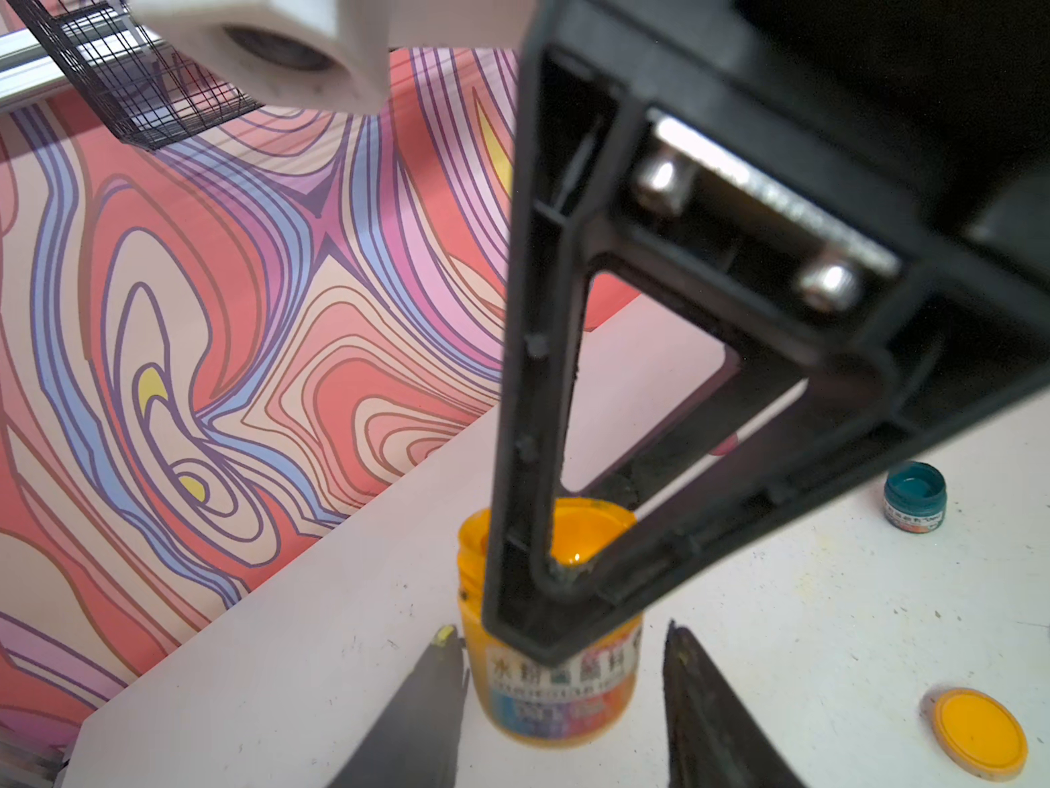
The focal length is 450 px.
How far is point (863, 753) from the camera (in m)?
0.23
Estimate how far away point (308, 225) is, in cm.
47.0
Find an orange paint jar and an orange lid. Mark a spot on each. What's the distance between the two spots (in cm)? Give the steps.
Orange paint jar: at (557, 690), depth ≈ 7.8 cm
Orange lid: at (979, 732), depth ≈ 21.7 cm
Offset in the image plane ≈ 22.8 cm
Depth offset = 21.7 − 7.8 = 13.9 cm
Straight-line distance = √(offset in the image plane² + depth offset²) = √(22.8² + 13.9²) = 26.7 cm
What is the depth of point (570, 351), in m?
0.06
